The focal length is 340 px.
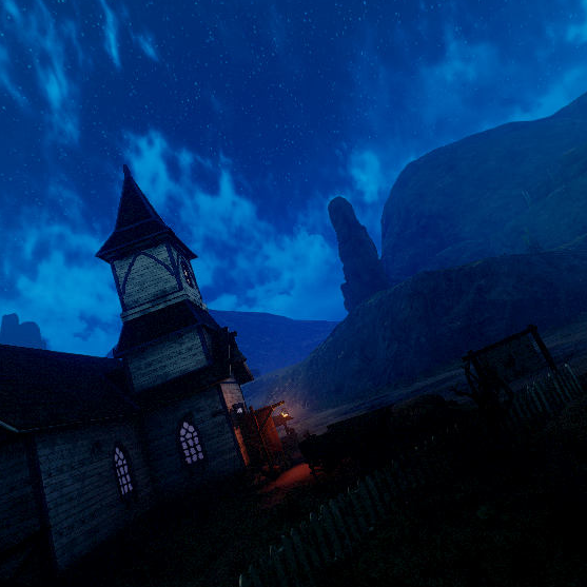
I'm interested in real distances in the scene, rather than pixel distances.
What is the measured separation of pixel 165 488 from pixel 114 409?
171 inches

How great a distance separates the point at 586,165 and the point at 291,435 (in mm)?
70264

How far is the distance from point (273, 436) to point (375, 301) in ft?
149

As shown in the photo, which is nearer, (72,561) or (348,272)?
(72,561)

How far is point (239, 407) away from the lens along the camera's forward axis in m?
18.3

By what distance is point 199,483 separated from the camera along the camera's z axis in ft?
48.8

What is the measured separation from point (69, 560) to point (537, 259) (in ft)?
153

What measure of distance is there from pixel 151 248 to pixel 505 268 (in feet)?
120

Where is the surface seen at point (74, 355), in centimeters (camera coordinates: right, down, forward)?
(-1315, 377, 2081)

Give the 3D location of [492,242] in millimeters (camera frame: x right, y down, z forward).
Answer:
(44820, -11317, 74246)

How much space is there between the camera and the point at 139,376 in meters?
16.4

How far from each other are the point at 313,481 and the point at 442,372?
2301 centimetres

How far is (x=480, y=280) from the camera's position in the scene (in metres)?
37.5

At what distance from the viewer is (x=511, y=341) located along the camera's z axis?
423 inches

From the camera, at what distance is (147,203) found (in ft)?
66.3

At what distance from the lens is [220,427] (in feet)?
50.7

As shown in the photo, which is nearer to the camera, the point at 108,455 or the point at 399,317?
the point at 108,455

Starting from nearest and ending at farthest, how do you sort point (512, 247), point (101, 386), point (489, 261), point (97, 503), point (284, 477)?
1. point (97, 503)
2. point (284, 477)
3. point (101, 386)
4. point (489, 261)
5. point (512, 247)

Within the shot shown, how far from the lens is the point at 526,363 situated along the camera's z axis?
416 inches

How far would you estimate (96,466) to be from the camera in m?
12.1

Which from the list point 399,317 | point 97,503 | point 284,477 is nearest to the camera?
point 97,503

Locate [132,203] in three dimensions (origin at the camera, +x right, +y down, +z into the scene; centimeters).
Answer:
(-939, -520, 2045)

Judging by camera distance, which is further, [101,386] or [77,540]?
[101,386]
